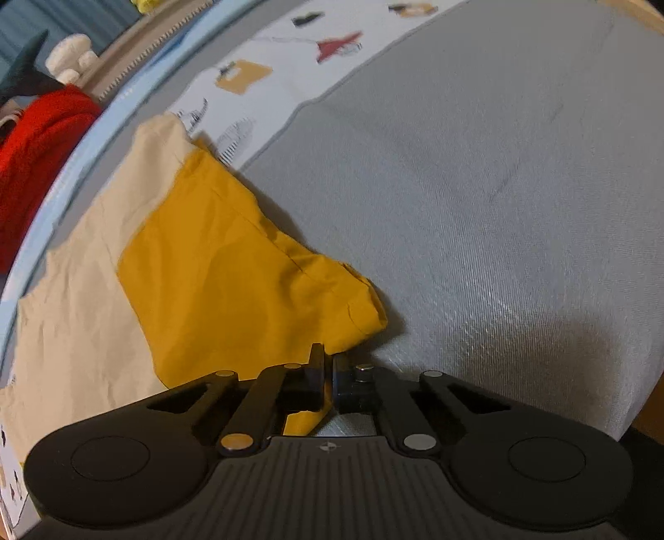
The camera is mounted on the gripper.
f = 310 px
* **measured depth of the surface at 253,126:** 0.289 meters.
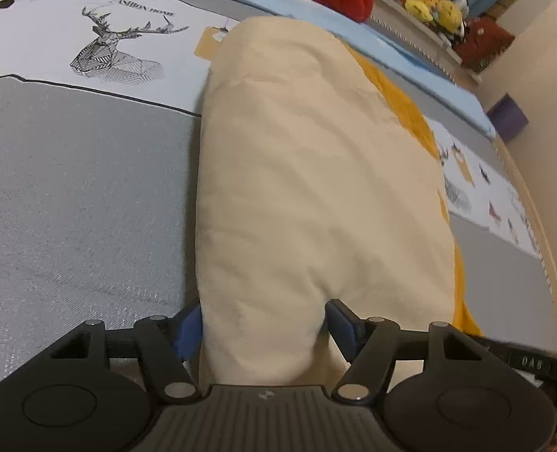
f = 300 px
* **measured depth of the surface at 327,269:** 0.176 meters.
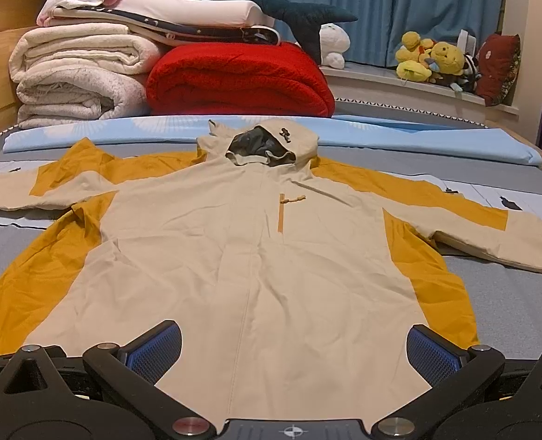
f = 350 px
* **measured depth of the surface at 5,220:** 0.529 meters.
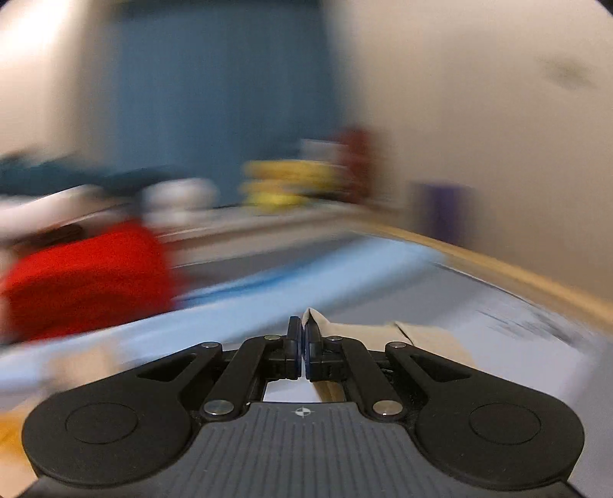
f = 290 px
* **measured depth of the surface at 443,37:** 0.921 meters.
